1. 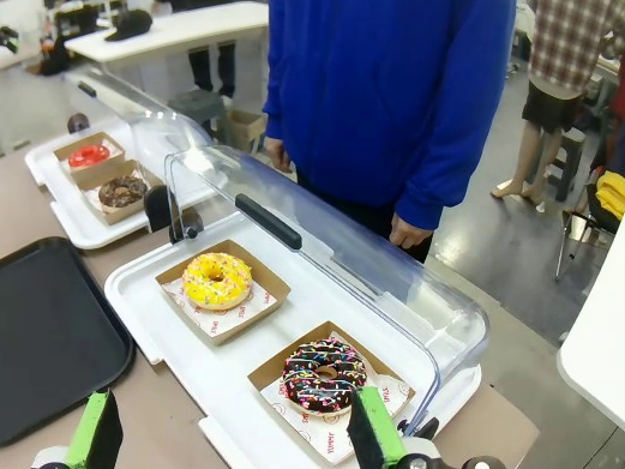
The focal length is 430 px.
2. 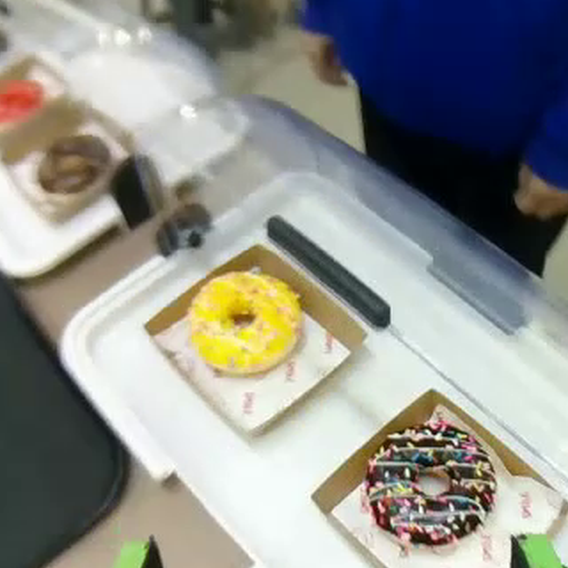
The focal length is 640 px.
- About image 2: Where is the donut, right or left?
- right
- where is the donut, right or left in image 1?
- left
